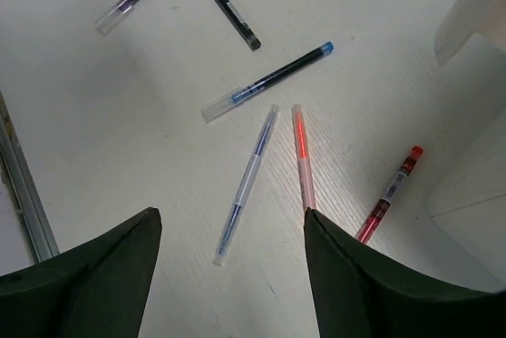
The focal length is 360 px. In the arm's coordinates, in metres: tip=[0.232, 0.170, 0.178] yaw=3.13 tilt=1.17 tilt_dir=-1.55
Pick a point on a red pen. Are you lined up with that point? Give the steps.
Red pen: pixel (370, 224)
Where the gripper would land if lowered vertically: (253, 250)
Offset right in the picture ~ 0.099 m
Offset up in the picture ~ 0.021 m
Picture right, in the arm's axes = (cos(yaw), sin(yaw)) = (cos(3.13), sin(3.13)) = (-1.000, 0.012)
Picture up, in the arm's axes = (-sin(yaw), cos(yaw)) = (-0.012, -1.000)
Move = offset right * picture right + offset up * picture up = 0.099 * (-1.000, 0.012) + 0.021 * (-0.012, -1.000) = (-0.099, -0.020) m
New position = tip + move = (0.232, 0.170) + (-0.099, -0.020) = (0.133, 0.150) m
Length of the move = sqrt((-0.099)**2 + (-0.020)**2) = 0.101 m
Lined up (within 0.02 m)? 0.101 >= 0.02, so no
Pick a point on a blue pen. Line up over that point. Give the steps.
Blue pen: pixel (266, 134)
Where the gripper would land if lowered vertically: (253, 250)
Offset right in the picture ~ 0.012 m
Offset up in the picture ~ 0.104 m
Picture right, in the arm's axes = (cos(yaw), sin(yaw)) = (cos(3.13), sin(3.13)) = (-1.000, 0.012)
Picture up, in the arm's axes = (-sin(yaw), cos(yaw)) = (-0.012, -1.000)
Move = offset right * picture right + offset up * picture up = 0.012 * (-1.000, 0.012) + 0.104 * (-0.012, -1.000) = (-0.013, -0.104) m
New position = tip + move = (0.232, 0.170) + (-0.013, -0.104) = (0.219, 0.066) m
Length of the move = sqrt((-0.013)**2 + (-0.104)**2) = 0.105 m
Lined up to begin with (within 0.02 m)? 0.105 >= 0.02, so no
